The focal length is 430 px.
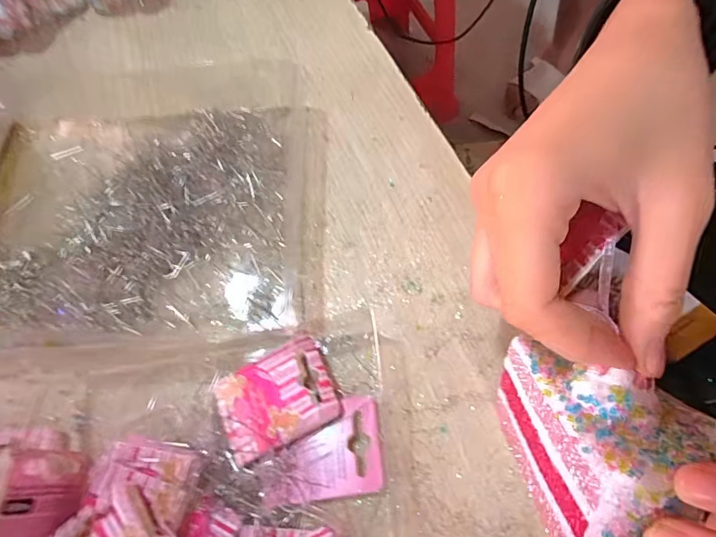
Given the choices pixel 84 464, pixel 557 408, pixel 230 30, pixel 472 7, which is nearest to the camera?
pixel 557 408

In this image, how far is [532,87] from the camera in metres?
1.033

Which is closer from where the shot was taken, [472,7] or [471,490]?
[471,490]

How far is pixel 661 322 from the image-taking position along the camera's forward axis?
0.134 m

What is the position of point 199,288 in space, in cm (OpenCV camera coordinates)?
(-9.0, 1.2, 25.9)

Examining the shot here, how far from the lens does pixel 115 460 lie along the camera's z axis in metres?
0.221

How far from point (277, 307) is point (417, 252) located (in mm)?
87

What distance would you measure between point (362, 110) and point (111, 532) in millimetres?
266

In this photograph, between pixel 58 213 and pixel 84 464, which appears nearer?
pixel 84 464

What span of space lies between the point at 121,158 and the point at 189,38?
111 mm

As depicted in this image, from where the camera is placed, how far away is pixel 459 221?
25.9 cm

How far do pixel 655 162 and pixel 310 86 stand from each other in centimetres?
24.1

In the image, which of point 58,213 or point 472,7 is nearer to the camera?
point 58,213

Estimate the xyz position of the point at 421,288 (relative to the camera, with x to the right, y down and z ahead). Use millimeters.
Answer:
(37, 11, 248)

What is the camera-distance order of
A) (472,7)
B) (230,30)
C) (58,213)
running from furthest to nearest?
(472,7) > (230,30) > (58,213)

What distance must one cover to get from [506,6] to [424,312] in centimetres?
117.8

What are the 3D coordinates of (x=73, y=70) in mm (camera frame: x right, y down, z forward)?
(-205, -144, 335)

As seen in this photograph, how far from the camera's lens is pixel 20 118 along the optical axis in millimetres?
321

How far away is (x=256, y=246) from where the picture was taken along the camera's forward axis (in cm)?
26.5

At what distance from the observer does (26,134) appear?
1.040 feet

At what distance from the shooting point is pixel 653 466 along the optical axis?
0.407ft

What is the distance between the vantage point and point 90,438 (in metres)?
0.240

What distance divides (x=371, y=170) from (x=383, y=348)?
0.114m
